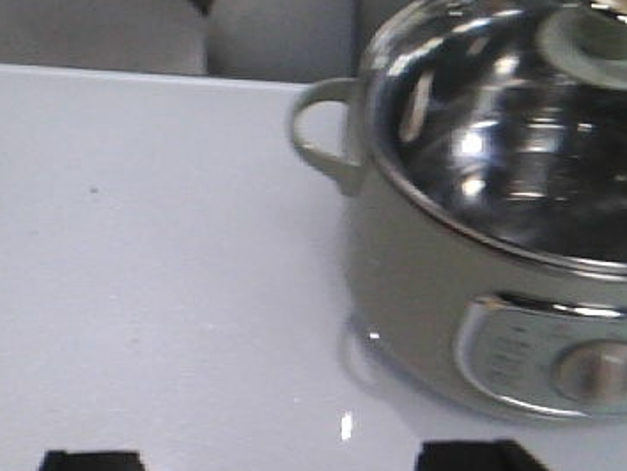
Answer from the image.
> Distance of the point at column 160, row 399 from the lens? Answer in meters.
0.490
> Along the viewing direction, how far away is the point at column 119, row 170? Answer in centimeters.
62.1
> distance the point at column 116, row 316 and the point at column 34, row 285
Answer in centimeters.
6.1
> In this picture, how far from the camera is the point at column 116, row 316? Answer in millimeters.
531
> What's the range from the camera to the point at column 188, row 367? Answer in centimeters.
50.6
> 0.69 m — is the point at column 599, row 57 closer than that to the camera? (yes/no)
Yes
